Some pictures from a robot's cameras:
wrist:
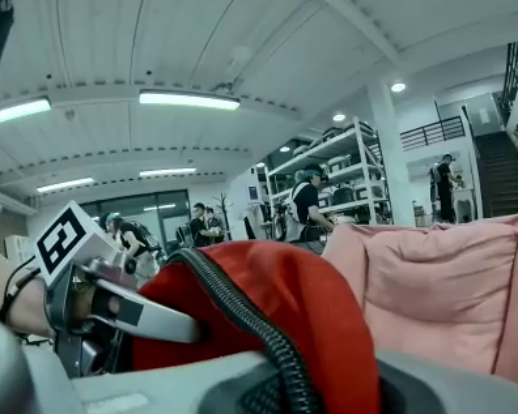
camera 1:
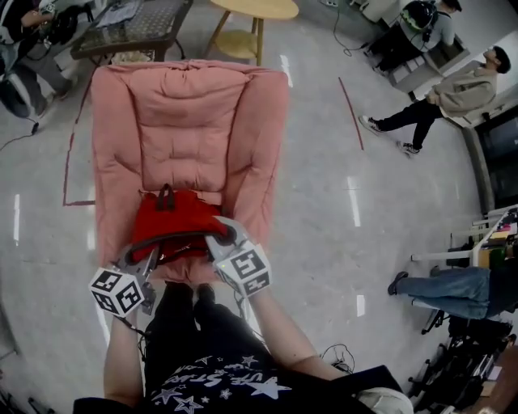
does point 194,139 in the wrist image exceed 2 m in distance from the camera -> Yes.
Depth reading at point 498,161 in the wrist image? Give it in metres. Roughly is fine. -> 2.5 m.
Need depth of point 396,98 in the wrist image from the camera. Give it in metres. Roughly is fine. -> 5.4 m.
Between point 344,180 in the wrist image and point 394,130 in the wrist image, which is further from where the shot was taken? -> Point 344,180 in the wrist image.
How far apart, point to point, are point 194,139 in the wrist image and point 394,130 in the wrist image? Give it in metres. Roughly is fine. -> 3.6 m.
